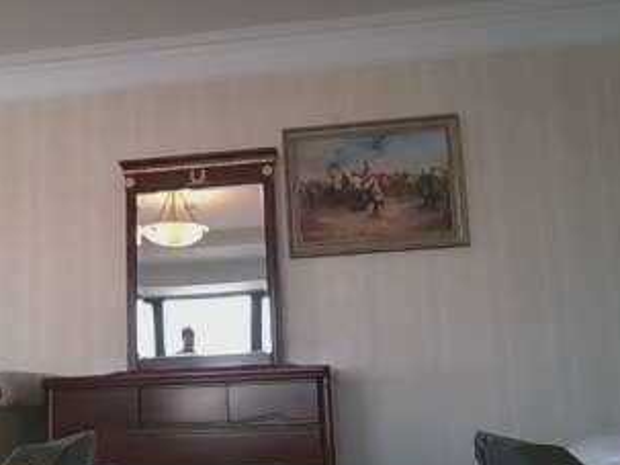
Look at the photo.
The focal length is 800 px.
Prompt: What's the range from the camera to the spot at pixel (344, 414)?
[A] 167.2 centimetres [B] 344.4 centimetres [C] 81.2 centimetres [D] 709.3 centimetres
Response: [B]

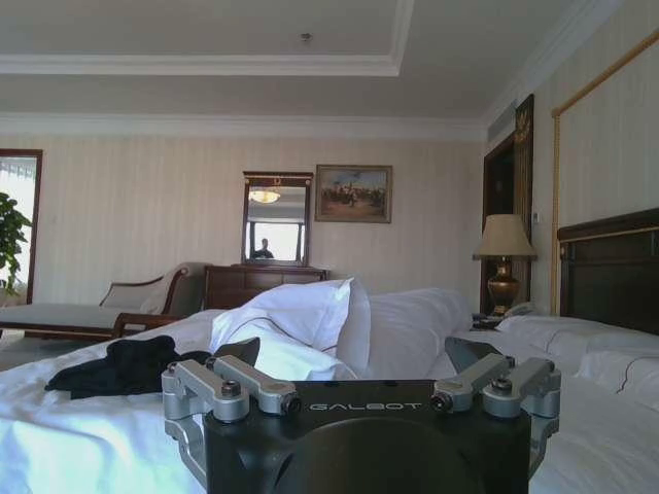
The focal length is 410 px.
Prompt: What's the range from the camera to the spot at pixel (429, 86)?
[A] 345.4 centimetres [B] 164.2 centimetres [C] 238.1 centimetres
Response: [A]

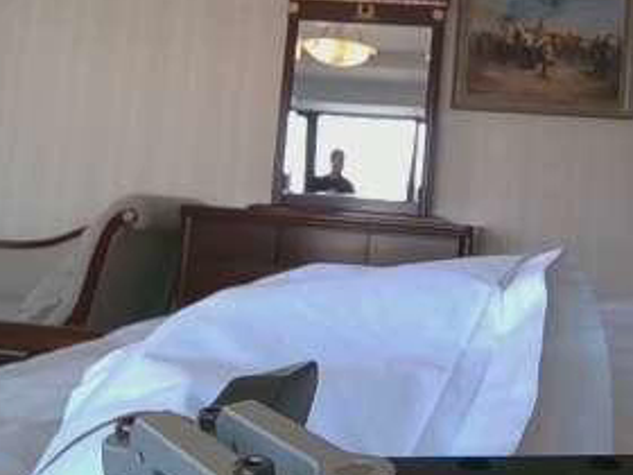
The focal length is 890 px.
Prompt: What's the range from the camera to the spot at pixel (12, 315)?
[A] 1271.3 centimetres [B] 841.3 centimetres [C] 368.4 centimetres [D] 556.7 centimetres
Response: [C]

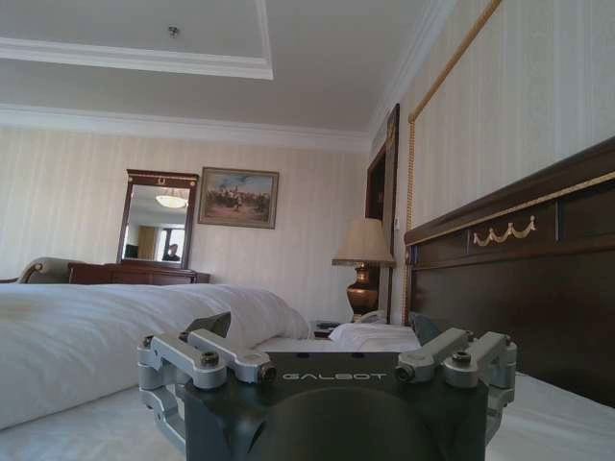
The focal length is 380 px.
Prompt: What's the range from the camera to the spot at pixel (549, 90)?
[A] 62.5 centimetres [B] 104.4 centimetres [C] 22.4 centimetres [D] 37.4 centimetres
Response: [B]

